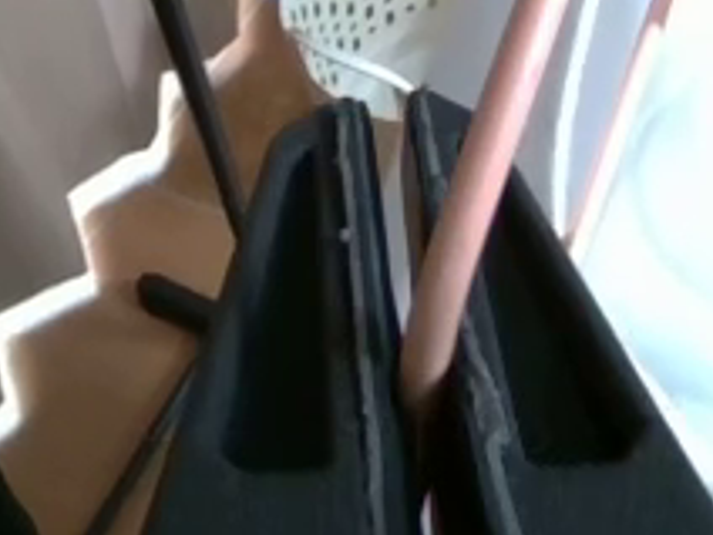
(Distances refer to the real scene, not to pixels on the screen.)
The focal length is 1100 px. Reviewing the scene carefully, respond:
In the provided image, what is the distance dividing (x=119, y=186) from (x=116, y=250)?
9.3 cm

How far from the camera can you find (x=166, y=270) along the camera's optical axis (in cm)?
131.9

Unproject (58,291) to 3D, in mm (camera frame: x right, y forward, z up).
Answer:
(-348, 1262, -26)

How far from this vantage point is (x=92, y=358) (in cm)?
129.0

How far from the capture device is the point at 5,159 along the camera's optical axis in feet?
3.477

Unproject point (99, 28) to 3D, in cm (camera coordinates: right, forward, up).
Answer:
(-26.4, 109.1, 24.6)

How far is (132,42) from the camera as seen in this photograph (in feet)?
3.776

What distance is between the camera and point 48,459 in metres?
1.240

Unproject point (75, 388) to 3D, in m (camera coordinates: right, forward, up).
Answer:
(-0.330, 1.275, -0.140)

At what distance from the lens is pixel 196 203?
1356 millimetres

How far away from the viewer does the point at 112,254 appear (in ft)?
4.402

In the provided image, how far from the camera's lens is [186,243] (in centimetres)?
133.2

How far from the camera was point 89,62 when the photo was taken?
43.41 inches
